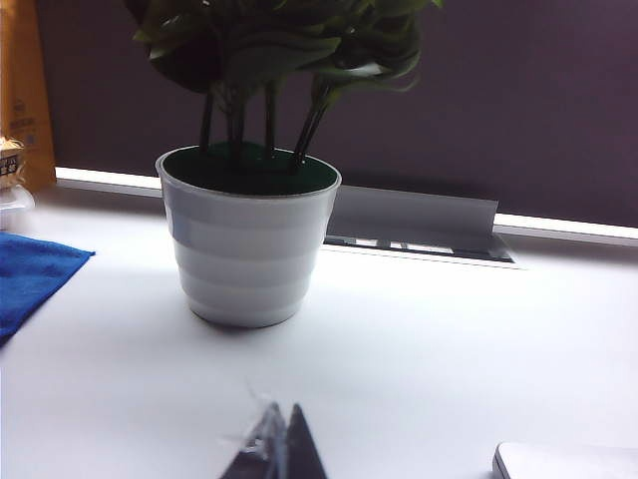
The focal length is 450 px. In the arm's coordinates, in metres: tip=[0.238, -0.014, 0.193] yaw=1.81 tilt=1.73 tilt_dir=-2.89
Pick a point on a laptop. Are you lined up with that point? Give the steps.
Laptop: pixel (568, 460)
Spot straight below the gripper: below the image
Gap right in the image ≈ 0.174 m
Gap up in the image ≈ 0.148 m
Image right, in the arm's axes = (cos(yaw), sin(yaw)) = (cos(1.81), sin(1.81)) = (-0.237, 0.972)
Image up, in the arm's axes = (-sin(yaw), cos(yaw)) = (-0.972, -0.237)
Move = gap right × image right + gap up × image up = 0.174 × (-0.237, 0.972) + 0.148 × (-0.972, -0.237) = (-0.185, 0.134) m
New position = tip + move = (0.238, -0.014) + (-0.185, 0.134) = (0.053, 0.120) m
Distance to move = √((-0.185)² + 0.134²) = 0.228 m
Lined up (within 0.02 m)? 0.228 ≥ 0.02, so no
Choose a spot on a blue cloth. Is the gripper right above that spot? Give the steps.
Blue cloth: pixel (35, 274)
Spot straight below the gripper: below the image
Gap right in the image ≈ -0.269 m
Gap up in the image ≈ 0.330 m
Image right, in the arm's axes = (cos(yaw), sin(yaw)) = (cos(1.81), sin(1.81)) = (-0.237, 0.972)
Image up, in the arm's axes = (-sin(yaw), cos(yaw)) = (-0.972, -0.237)
Move = gap right × image right + gap up × image up = -0.269 × (-0.237, 0.972) + 0.330 × (-0.972, -0.237) = (-0.257, -0.340) m
New position = tip + move = (0.238, -0.014) + (-0.257, -0.340) = (-0.019, -0.354) m
Distance to move = √((-0.257)² + (-0.340)²) = 0.426 m
Lined up (within 0.02 m)? 0.426 ≥ 0.02, so no
